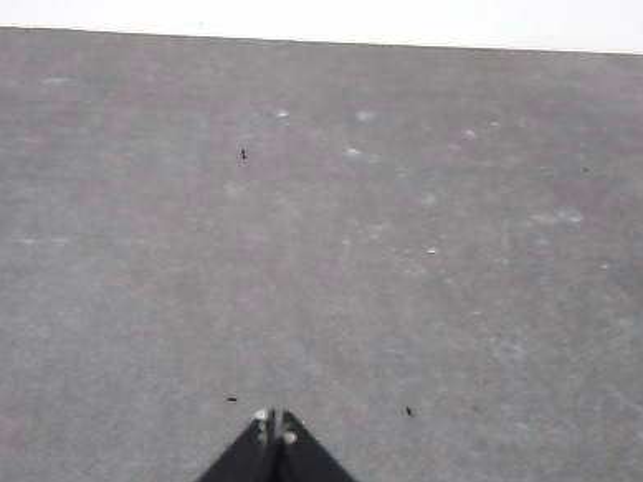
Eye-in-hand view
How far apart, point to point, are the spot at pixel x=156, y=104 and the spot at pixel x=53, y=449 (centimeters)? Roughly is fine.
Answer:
It's about 36 cm.
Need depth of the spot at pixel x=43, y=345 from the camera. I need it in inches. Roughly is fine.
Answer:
It's about 13 in away.
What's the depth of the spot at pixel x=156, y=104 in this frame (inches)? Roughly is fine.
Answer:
Around 23 in.
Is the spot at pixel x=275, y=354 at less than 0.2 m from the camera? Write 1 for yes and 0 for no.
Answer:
0
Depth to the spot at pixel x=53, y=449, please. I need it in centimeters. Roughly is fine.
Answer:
Around 27 cm.
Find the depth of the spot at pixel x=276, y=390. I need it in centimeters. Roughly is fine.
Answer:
About 31 cm from the camera.
